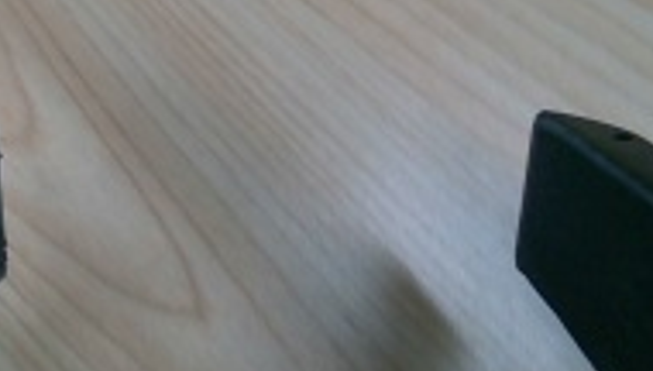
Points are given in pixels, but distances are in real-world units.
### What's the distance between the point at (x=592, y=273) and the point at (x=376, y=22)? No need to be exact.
7 centimeters

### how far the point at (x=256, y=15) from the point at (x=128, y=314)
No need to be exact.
6 centimeters

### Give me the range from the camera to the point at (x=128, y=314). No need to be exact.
11 centimeters

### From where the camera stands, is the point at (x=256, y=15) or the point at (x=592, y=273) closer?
the point at (x=592, y=273)

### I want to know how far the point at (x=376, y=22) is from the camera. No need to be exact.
14 centimeters

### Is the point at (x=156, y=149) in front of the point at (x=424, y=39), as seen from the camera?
yes

